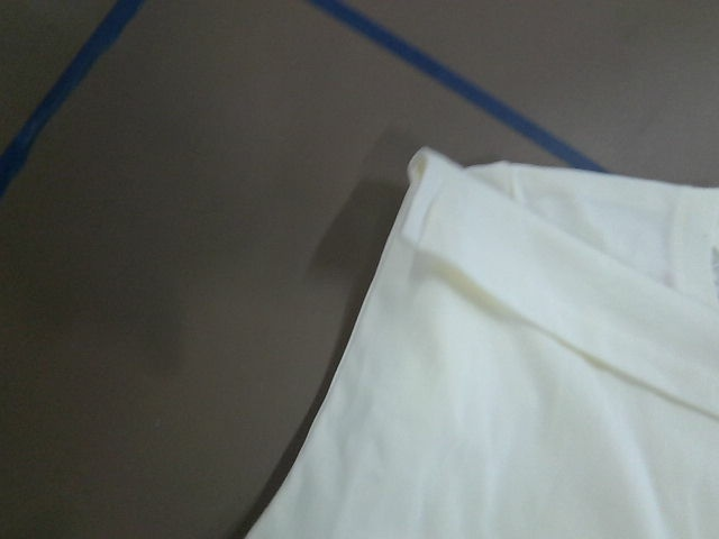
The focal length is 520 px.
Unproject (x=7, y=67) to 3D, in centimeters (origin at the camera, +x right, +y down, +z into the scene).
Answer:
(-15.1, -8.8, 22.2)

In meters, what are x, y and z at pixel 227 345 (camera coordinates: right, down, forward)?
(-0.059, 0.032, 0.231)

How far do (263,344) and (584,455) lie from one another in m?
0.165

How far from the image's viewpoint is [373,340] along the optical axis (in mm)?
241

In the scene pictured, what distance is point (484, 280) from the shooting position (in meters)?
0.255

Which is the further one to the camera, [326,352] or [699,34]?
[699,34]

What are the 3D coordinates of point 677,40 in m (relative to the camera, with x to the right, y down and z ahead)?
(0.181, -0.132, 0.296)

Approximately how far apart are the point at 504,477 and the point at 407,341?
80 millimetres

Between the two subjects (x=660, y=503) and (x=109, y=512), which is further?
(x=660, y=503)

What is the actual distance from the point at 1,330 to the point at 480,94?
244mm

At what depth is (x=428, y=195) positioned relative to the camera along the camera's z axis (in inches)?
9.86

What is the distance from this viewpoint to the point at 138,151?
0.231 meters

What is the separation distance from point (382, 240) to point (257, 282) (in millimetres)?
62

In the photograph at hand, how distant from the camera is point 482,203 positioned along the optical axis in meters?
0.257

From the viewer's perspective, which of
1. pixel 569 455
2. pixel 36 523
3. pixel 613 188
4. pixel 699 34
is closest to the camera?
pixel 36 523

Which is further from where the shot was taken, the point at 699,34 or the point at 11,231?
the point at 699,34

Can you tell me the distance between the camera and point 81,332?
0.721 ft

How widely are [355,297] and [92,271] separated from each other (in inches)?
4.51

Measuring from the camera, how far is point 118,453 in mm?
218

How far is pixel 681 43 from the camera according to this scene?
296mm

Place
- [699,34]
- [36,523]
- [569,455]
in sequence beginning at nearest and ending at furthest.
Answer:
[36,523] < [569,455] < [699,34]

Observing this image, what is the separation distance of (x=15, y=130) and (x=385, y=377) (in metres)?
0.193

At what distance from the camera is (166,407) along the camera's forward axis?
22.4 cm
